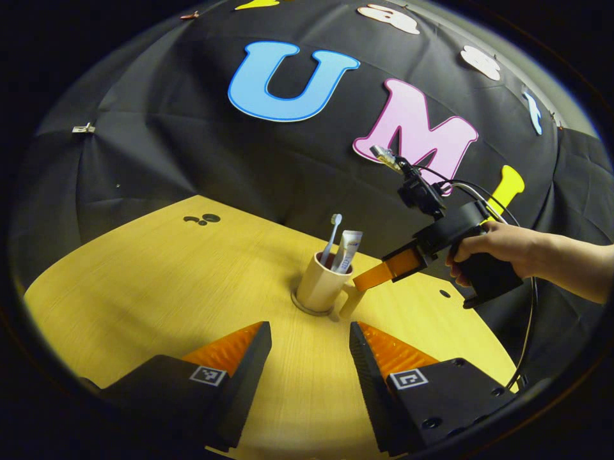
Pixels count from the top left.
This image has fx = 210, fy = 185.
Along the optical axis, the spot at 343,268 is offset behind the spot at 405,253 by 7 cm.
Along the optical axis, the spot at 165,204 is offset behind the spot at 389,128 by 12 cm.
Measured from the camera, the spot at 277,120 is 45 cm away.
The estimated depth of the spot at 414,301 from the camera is 47 cm.
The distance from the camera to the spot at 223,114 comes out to 45 cm.
